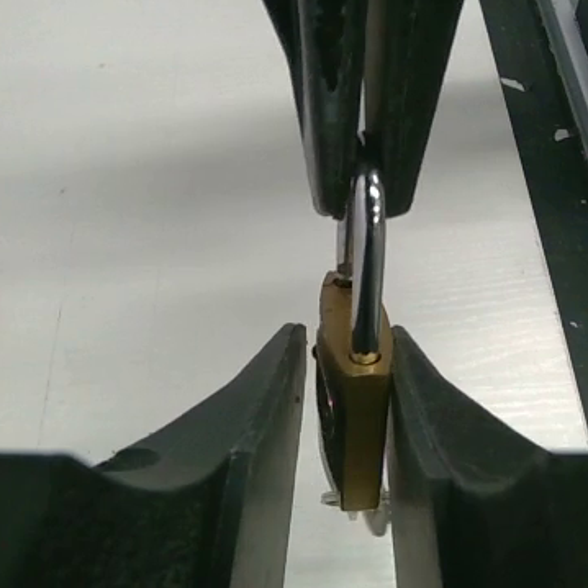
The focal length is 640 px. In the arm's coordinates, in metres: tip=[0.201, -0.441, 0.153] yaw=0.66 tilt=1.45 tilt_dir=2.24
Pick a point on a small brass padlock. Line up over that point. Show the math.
Small brass padlock: at (356, 397)
Going straight down, the gripper lands at: (340, 337)
Offset right in the image ≈ 0.006 m
Offset up in the image ≈ -0.027 m
Image right, in the arm's axes = (cos(yaw), sin(yaw)) = (cos(0.66), sin(0.66)) = (0.790, 0.613)
Image up, in the arm's axes = (-sin(yaw), cos(yaw)) = (-0.613, 0.790)
Move = offset right * image right + offset up * image up = 0.006 * (0.790, 0.613) + (-0.027) * (-0.613, 0.790) = (0.021, -0.018) m
Goal = tip + move = (0.201, -0.441) + (0.021, -0.018) = (0.222, -0.459) m
Length of the move = sqrt(0.021^2 + (-0.018)^2) = 0.028 m
Lined up before moving (within 0.02 m)? 0.028 >= 0.02, so no
